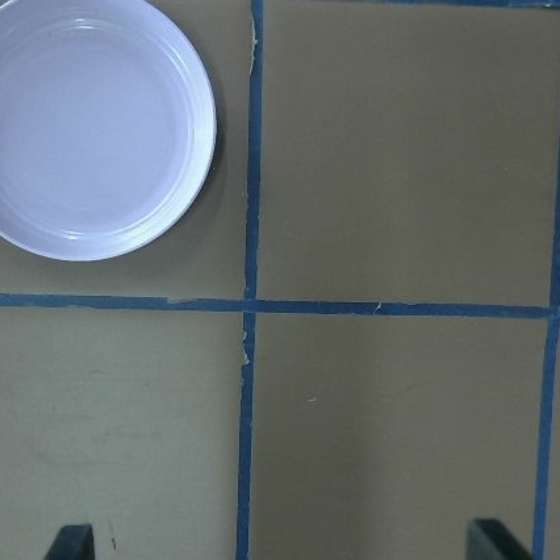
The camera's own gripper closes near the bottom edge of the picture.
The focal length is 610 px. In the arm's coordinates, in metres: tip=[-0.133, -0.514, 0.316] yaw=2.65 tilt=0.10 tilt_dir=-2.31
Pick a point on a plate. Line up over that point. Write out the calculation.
Plate: pixel (78, 125)
Spot straight below the gripper: (239, 382)
Error right in the image: about -0.121 m
Error up in the image: about 0.202 m
Image right, in the arm's axes = (cos(yaw), sin(yaw)) = (cos(2.65), sin(2.65)) = (-0.882, 0.472)
Image up, in the arm's axes = (-sin(yaw), cos(yaw)) = (-0.472, -0.882)
Move = error right * image right + error up * image up = -0.121 * (-0.882, 0.472) + 0.202 * (-0.472, -0.882) = (0.011, -0.235) m
Goal = tip + move = (-0.133, -0.514) + (0.011, -0.235) = (-0.122, -0.749) m
Distance to move = sqrt(0.011^2 + (-0.235)^2) = 0.235 m
Lined up already (within 0.02 m)? 0.235 >= 0.02, so no
